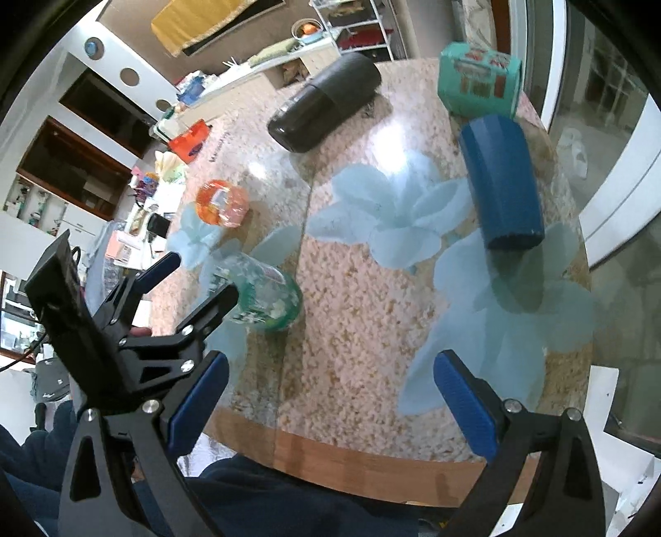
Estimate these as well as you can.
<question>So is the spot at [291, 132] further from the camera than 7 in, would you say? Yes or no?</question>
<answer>yes</answer>
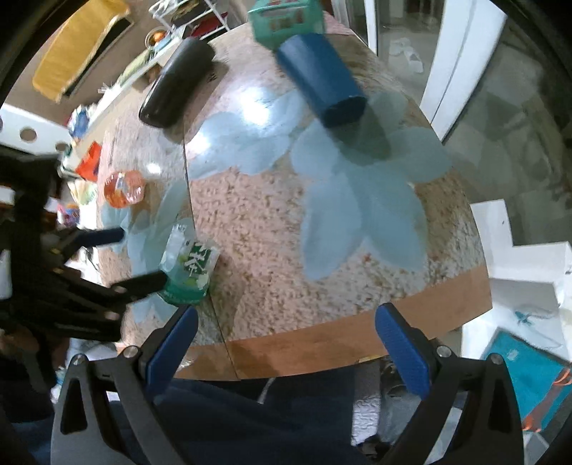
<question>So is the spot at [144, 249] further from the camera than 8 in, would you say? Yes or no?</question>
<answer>yes</answer>
